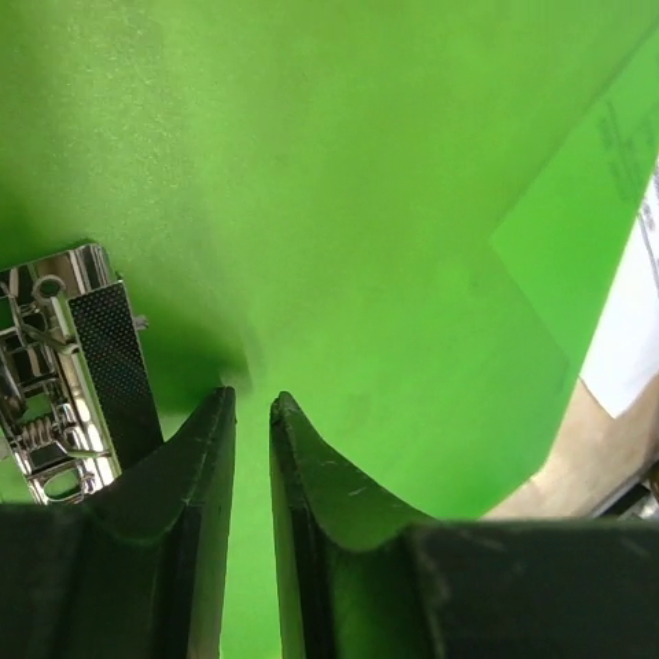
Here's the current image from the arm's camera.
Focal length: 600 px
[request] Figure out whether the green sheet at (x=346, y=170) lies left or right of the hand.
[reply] Easy: right.
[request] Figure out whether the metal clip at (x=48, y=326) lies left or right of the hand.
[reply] Easy: left.
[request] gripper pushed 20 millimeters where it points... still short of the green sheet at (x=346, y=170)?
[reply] yes
